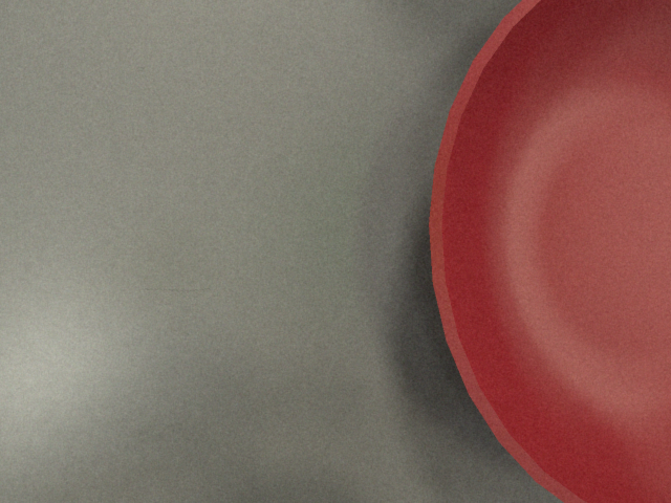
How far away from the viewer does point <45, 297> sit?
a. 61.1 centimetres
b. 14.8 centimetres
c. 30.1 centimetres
b.
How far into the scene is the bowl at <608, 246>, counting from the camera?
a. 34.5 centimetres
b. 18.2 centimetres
b.
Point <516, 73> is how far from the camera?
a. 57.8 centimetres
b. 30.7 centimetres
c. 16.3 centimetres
c.
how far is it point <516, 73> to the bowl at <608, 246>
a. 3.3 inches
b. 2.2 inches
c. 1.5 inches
b.
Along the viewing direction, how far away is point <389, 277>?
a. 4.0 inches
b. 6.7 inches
b.
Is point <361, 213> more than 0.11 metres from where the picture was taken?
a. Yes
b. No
a.
